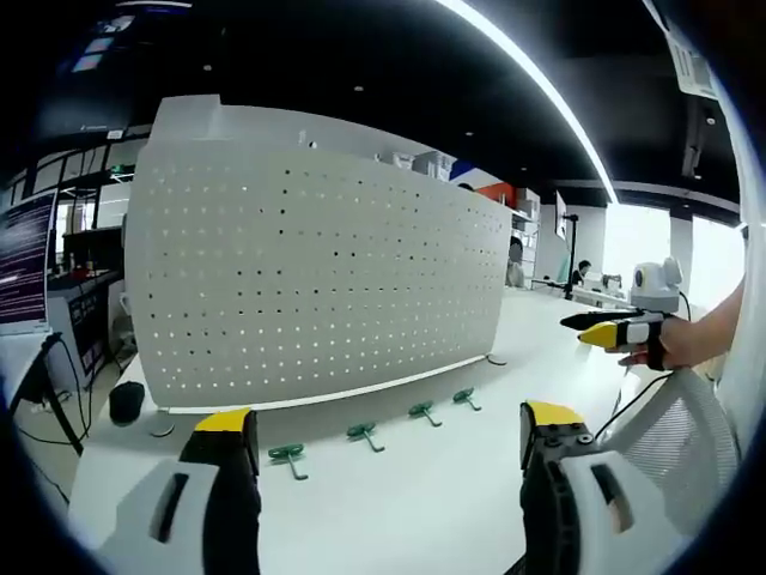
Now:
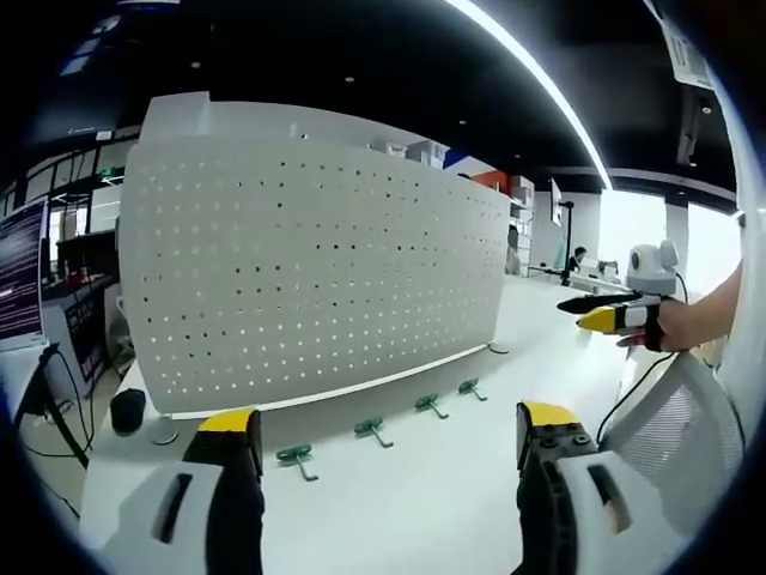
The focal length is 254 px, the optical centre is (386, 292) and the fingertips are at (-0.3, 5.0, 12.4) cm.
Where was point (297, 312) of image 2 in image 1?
[296, 315]
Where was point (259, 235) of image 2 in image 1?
[263, 240]
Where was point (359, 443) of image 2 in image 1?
[352, 447]
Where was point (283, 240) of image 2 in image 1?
[285, 245]
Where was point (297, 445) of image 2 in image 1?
[289, 445]
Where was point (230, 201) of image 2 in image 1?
[235, 206]
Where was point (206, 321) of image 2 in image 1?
[207, 320]
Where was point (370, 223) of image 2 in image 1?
[371, 232]
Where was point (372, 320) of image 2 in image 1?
[370, 327]
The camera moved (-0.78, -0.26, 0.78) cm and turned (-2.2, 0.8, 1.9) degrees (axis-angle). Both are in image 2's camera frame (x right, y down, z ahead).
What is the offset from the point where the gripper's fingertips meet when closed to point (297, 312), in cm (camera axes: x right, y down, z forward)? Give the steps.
Match in image 1: (296, 315)
Lens distortion: small
Corrected for the turn = (296, 315) rotated by (2.2, -0.8, -1.9) degrees = (293, 308)
Parallax in x = 293 - 297 = -4 px, too small to triangulate
Estimated depth ≈ 31.7 cm
Right of the camera ≈ -11.7 cm
Down from the camera ≈ 2.5 cm
Offset = (right, down, depth) - fingertips = (-11.7, 2.5, 31.7) - (-0.3, 5.0, 12.4) = (-11.4, -2.5, 19.3) cm
Between the fingers? no
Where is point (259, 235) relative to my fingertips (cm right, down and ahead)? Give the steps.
Match in image 1: (263, 240)
Lens distortion: too large to triangulate
Estimated depth ≈ 26.8 cm
Right of the camera ≈ -15.1 cm
Down from the camera ≈ -6.8 cm
Offset = (right, down, depth) - fingertips = (-15.1, -6.8, 26.8) - (-0.3, 5.0, 12.4) = (-14.8, -11.8, 14.4) cm
Between the fingers? no
